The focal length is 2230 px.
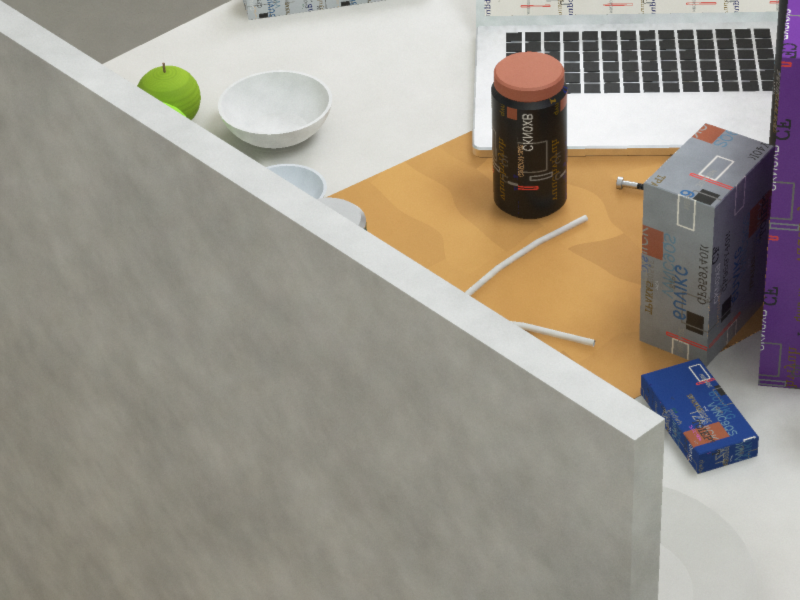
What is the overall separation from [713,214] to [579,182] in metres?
0.323

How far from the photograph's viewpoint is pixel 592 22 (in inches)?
88.57

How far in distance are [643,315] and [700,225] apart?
124 millimetres

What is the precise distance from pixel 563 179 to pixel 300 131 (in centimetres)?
25.9

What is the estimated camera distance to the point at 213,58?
2.256 meters

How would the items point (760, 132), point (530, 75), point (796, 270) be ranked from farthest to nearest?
point (760, 132) > point (530, 75) > point (796, 270)

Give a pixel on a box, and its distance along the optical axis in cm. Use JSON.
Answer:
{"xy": [699, 416], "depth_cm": 177.0}

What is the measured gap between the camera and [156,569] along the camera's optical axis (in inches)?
58.28

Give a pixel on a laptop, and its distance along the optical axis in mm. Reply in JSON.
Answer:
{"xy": [637, 68], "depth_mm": 2181}

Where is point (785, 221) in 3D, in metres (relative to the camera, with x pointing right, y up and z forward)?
(0.298, 0.061, 1.720)

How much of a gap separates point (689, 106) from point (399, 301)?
1093mm

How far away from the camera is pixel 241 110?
2156mm

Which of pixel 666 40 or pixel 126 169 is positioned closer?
pixel 126 169

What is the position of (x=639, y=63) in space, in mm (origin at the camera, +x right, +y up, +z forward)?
(235, 232, 2190)

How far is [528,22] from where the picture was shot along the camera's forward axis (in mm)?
2254

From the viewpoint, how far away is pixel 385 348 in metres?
1.118

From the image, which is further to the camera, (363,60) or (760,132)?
(363,60)

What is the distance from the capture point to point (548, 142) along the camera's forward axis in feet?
6.443

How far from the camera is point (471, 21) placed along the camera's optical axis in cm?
228.9
